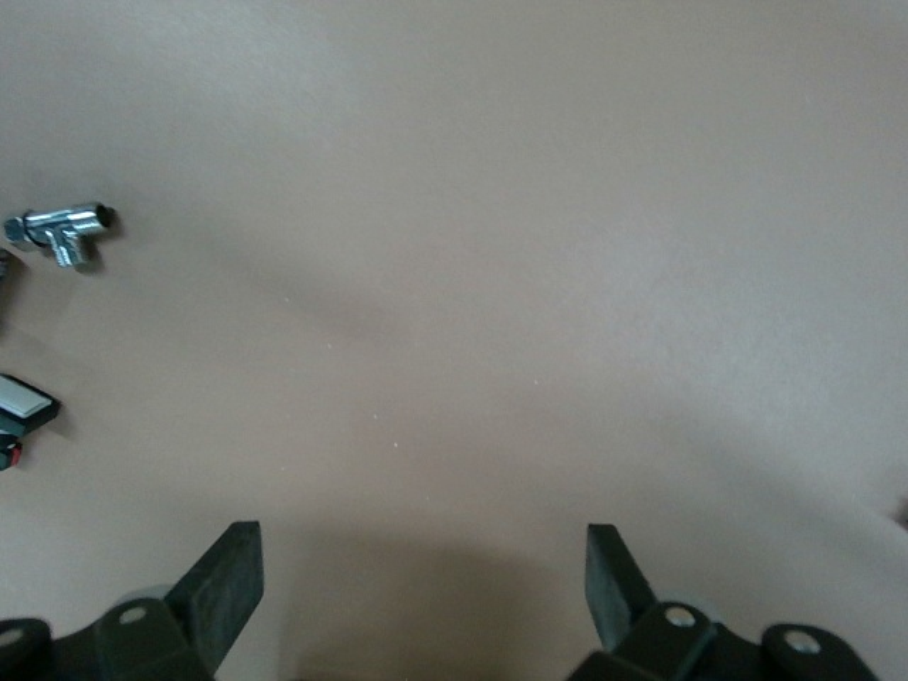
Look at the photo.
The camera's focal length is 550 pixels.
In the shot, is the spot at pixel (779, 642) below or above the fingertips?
Below
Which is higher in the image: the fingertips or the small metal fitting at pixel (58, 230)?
The small metal fitting at pixel (58, 230)
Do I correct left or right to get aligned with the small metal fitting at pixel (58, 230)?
Left!
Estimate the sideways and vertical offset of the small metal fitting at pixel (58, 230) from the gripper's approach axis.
Left: 24.4 cm, up: 11.9 cm
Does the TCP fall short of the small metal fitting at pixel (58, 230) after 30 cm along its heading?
no
